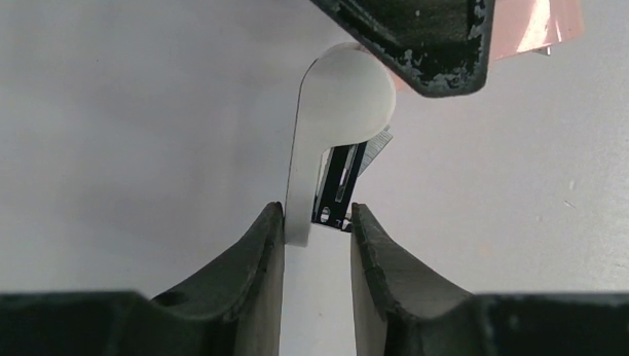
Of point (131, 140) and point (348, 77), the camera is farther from point (131, 140).
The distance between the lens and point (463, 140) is 0.19 meters.
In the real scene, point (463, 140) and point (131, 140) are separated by 0.17 meters, point to point.
